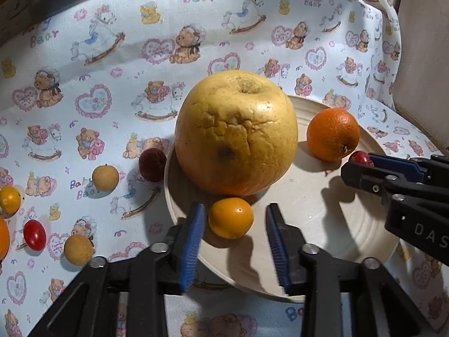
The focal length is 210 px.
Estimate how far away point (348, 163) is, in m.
0.142
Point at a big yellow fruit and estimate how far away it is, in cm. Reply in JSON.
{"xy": [237, 134], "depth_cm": 11.2}
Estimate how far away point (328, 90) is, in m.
0.272
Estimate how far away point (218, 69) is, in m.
0.202
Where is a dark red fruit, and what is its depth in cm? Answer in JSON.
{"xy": [152, 164], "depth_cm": 15.9}
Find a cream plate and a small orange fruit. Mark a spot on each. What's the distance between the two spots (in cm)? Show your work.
Cream plate: pixel (330, 226), depth ≈ 14.1 cm
Small orange fruit: pixel (231, 217), depth ≈ 12.2 cm
Difference in the image plane ≈ 7.7 cm
Depth difference = 14.1 - 12.2 = 1.9 cm
Straight-line distance = sqrt(difference in the image plane^2 + depth difference^2) = sqrt(7.7^2 + 1.9^2) = 7.9 cm
